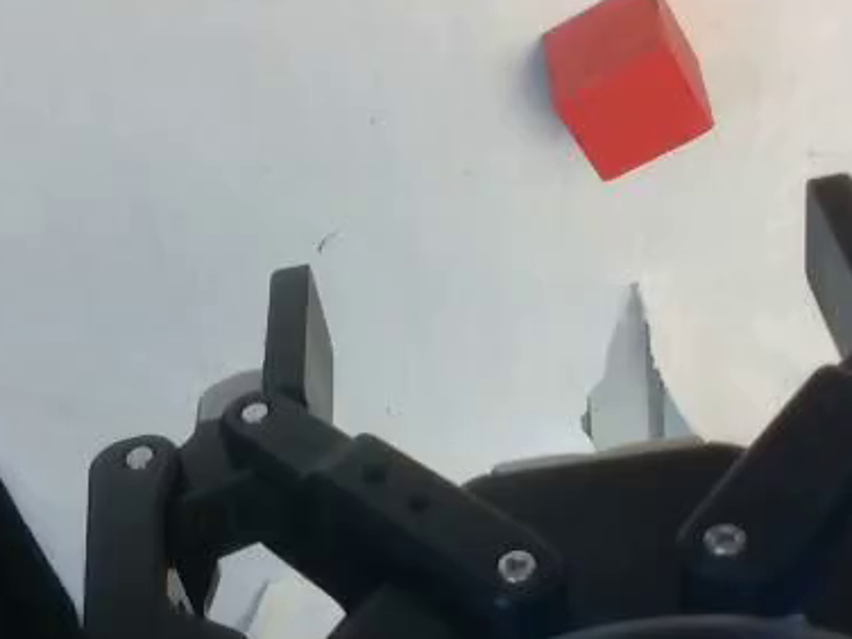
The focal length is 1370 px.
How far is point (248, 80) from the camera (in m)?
0.600
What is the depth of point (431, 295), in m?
0.693
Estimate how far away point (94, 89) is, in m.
0.606
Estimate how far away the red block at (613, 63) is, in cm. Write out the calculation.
Actual span ≈ 6.7 cm
Opposite edges: (585, 11), (663, 154)
Span in the image = √((663 - 585)² + (154 - 11)²) = 163 px
Depth = focal length × actual span / span in the image = 1370 × 6.7 / 163 = 56.3 cm
